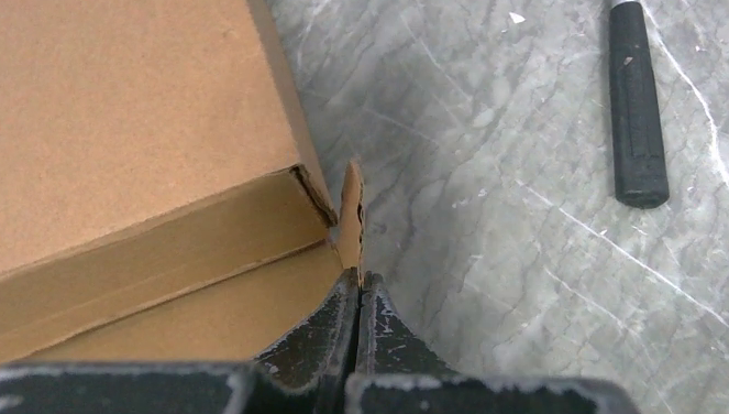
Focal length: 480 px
camera depth of the spot at pixel [218, 253] (mm): 149
deeper object, the spot at pixel [585, 119] vs the spot at pixel [206, 95]: spot at pixel [585, 119]
3D dist the spot at pixel [78, 285] to the spot at pixel [124, 133] (mm): 45
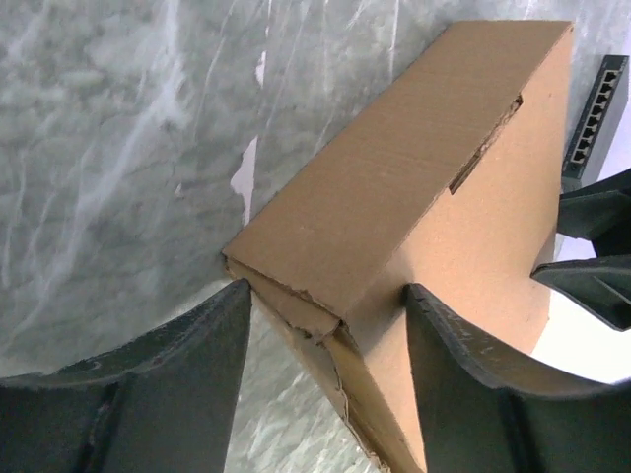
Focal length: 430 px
camera depth of the spot at pixel [23, 139] (mm): 108
deeper object, the spot at pixel [469, 302] vs the spot at pixel [264, 89]: spot at pixel [469, 302]
3D dist the spot at pixel [392, 121] to the spot at pixel [327, 409] (mm): 170
